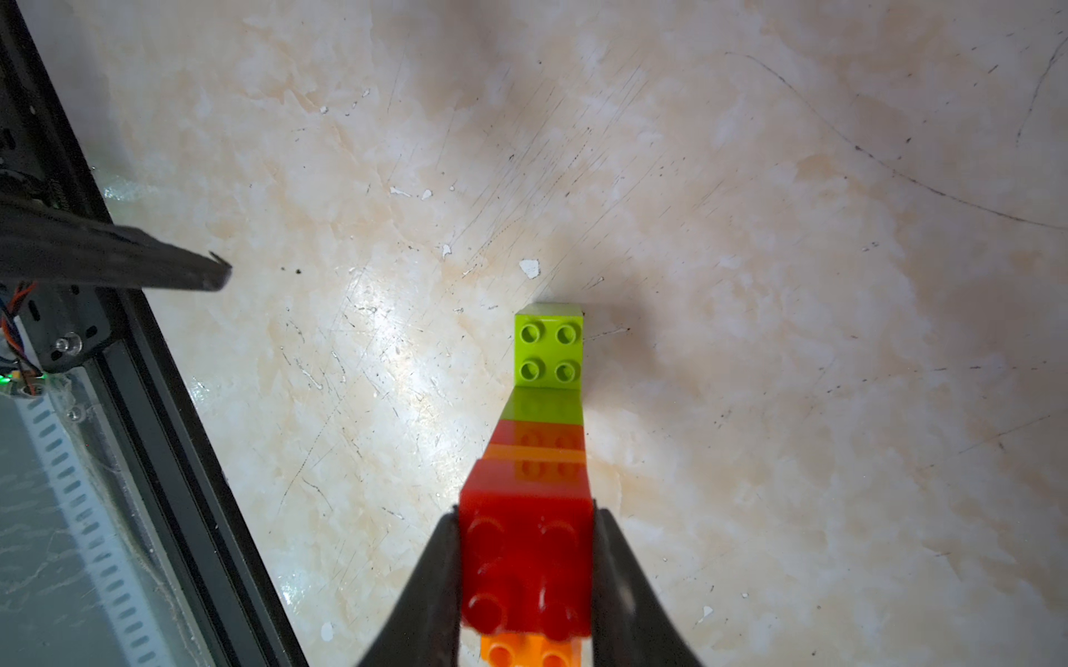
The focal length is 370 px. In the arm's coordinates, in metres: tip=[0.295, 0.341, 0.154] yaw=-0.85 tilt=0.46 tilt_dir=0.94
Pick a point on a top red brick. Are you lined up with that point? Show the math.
Top red brick: at (525, 563)
Where the gripper would land: (523, 533)
Error right in the image ≈ 0.002 m
Error up in the image ≈ -0.001 m
Image right, in the arm's axes = (cos(yaw), sin(yaw)) = (cos(-0.85), sin(-0.85)) = (0.660, -0.751)
Image up, in the arm's axes = (-sin(yaw), cos(yaw)) = (0.751, 0.660)
Move = error right × image right + error up × image up = 0.002 × (0.660, -0.751) + (-0.001) × (0.751, 0.660) = (0.001, -0.002) m
New position = tip + move = (0.295, 0.341) + (0.001, -0.002) = (0.296, 0.339) m
Distance to move = √(0.001² + (-0.002)²) = 0.002 m
Lined up (within 0.02 m)? 0.002 < 0.02, so yes
